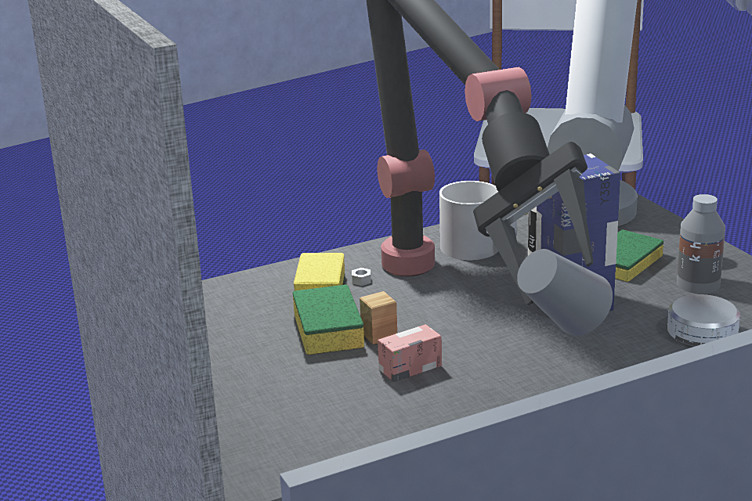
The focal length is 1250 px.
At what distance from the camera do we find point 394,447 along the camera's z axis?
997 millimetres

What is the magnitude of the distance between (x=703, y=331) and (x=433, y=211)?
2640 mm

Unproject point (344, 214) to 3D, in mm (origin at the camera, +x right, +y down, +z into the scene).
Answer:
(-105, -120, 4134)

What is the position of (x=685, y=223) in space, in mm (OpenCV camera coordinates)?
(402, -35, 1630)

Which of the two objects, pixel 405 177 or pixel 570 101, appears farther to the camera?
pixel 570 101

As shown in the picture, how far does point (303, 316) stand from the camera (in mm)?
1557

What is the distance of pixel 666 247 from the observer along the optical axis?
5.831 feet

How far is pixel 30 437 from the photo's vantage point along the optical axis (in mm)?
2994

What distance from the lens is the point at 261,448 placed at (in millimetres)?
1360

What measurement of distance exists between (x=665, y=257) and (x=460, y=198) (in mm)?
301

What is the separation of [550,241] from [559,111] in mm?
2074

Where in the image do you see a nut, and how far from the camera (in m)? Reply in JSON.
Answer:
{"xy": [361, 276], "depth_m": 1.698}

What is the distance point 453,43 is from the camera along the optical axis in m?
1.535

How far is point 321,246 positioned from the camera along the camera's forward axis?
3.913m

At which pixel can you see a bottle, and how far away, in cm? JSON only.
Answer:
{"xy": [701, 247], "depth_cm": 161.9}

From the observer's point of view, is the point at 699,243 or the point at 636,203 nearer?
the point at 699,243

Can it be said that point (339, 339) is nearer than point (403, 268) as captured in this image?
Yes

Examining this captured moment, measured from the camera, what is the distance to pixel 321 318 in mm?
1549

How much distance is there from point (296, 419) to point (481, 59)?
0.486 m
